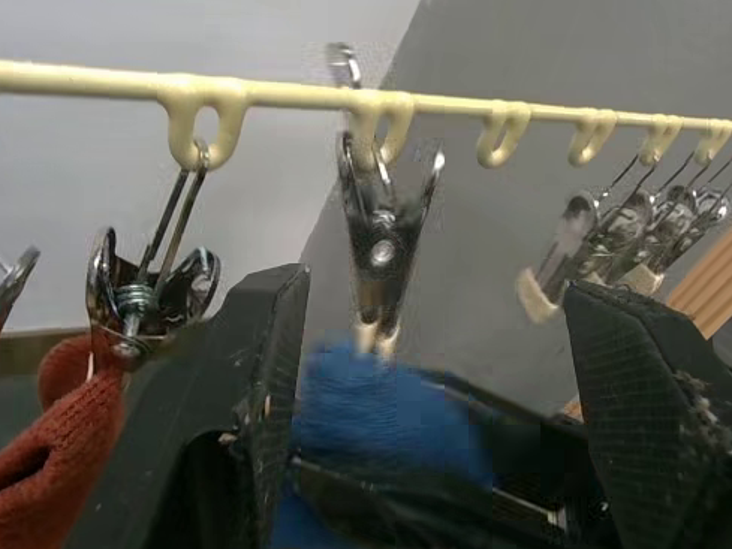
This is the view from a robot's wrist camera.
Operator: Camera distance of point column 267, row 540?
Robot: Estimated at 75 millimeters.
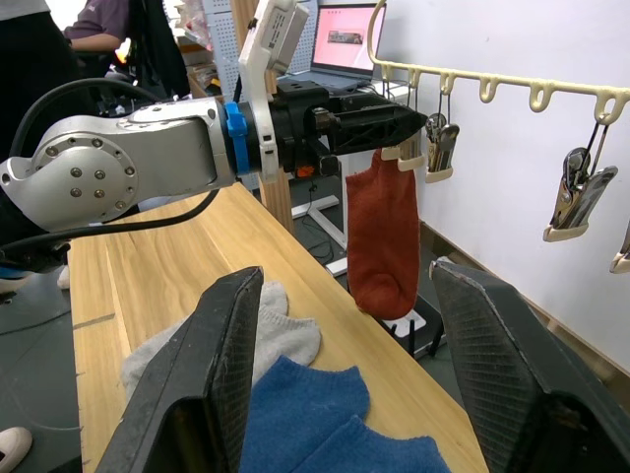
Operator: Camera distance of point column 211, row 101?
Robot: Estimated at 240 millimeters.
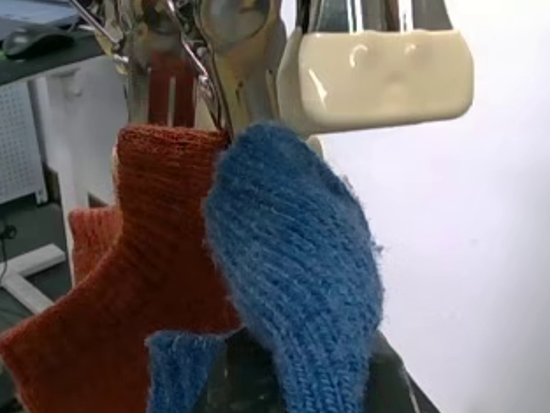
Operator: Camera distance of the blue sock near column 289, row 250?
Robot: Estimated at 81 millimeters.
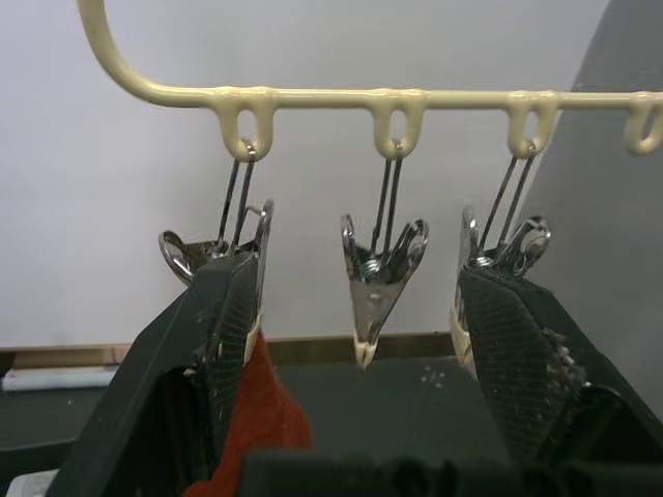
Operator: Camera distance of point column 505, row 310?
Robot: Estimated at 82 millimeters.
